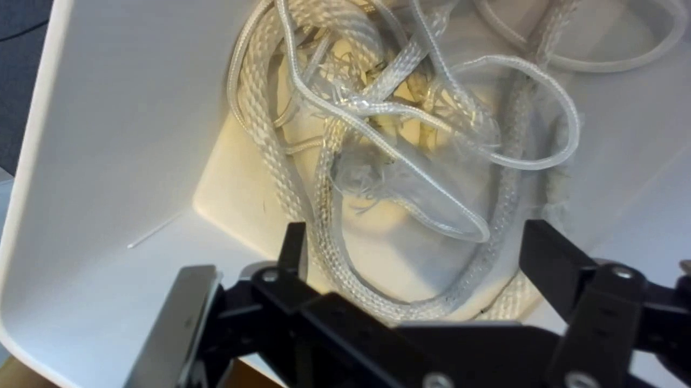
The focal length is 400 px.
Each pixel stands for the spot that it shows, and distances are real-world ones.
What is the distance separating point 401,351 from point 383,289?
233 millimetres

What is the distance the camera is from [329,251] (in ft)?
1.00

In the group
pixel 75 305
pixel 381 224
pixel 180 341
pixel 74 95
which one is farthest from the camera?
pixel 381 224

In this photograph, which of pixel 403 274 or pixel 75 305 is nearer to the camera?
pixel 75 305

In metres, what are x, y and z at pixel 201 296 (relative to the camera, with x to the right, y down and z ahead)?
(-0.039, 0.028, 0.107)

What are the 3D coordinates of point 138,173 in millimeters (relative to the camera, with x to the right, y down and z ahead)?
(-129, -13, 248)

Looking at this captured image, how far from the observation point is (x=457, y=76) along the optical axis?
0.25 metres

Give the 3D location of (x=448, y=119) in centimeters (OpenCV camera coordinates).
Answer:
(6.3, -4.6, 24.0)

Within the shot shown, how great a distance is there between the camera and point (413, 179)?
0.26 metres

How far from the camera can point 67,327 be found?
20.6cm

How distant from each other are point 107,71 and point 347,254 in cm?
19.8

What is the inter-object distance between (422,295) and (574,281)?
18.5 cm

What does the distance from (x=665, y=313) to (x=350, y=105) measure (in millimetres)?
182

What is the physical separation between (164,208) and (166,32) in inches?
5.70

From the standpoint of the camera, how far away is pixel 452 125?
0.24 m

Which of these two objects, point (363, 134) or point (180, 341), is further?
point (363, 134)

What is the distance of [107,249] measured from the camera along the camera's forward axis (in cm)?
25.2

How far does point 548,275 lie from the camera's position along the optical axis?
0.468 feet

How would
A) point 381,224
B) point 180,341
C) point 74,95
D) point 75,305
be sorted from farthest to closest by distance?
1. point 381,224
2. point 75,305
3. point 74,95
4. point 180,341

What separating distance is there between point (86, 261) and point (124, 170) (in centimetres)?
6.0

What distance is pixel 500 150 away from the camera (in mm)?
249

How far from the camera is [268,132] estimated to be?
288 millimetres
